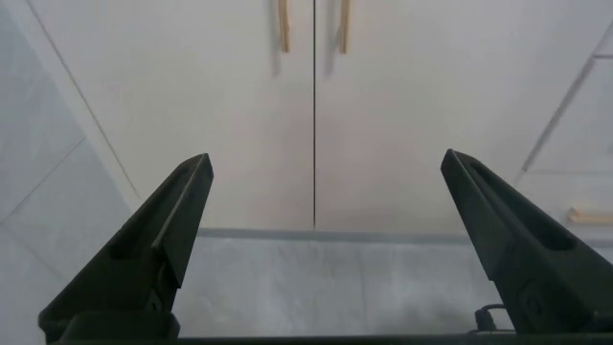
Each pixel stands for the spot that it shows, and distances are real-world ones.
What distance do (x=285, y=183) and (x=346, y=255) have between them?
34.4 centimetres

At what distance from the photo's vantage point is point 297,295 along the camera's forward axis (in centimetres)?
82.6

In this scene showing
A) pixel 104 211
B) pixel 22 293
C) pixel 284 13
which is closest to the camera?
pixel 284 13

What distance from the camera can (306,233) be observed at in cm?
92.3

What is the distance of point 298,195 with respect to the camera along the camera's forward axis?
71.3cm

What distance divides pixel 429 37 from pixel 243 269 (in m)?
0.727

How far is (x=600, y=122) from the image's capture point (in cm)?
53.7

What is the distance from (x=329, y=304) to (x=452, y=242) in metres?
0.409

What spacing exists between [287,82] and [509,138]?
16.48 inches

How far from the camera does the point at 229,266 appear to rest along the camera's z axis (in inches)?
35.11

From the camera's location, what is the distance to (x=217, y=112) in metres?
0.566

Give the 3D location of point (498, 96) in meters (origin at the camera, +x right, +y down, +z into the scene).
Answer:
(0.323, -0.134, 0.514)

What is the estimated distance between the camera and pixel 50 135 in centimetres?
54.2

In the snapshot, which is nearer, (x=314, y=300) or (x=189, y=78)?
(x=189, y=78)

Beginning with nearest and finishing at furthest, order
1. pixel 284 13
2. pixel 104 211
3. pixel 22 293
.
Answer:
pixel 284 13, pixel 22 293, pixel 104 211

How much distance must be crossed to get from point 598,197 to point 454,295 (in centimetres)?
38.7

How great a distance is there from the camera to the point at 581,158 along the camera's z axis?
59.5 centimetres

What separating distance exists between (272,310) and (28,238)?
53.1 centimetres

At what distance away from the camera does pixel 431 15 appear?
1.415 feet

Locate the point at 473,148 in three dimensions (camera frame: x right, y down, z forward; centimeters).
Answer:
(32.3, -5.5, 59.1)

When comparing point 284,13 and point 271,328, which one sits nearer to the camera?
point 284,13

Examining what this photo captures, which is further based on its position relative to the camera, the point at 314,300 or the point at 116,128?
the point at 314,300

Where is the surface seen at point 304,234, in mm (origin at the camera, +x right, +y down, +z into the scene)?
(-1, 170, 924)
